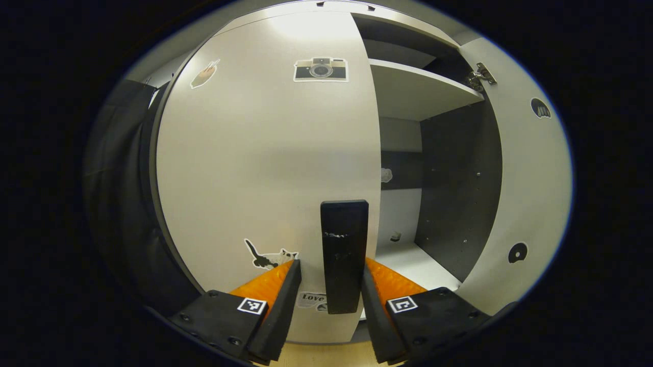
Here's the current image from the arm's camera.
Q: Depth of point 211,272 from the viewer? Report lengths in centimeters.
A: Roughly 14.6 cm from the viewpoint.
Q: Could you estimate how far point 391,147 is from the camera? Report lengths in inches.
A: The depth is 17.7 in.
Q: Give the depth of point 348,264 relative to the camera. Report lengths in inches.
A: It's roughly 4.0 in from the lens.
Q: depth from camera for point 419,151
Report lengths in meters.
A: Looks like 0.443 m.
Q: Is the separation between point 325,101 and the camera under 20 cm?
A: Yes.
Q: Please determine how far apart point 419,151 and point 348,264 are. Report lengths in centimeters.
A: Roughly 47.4 cm.
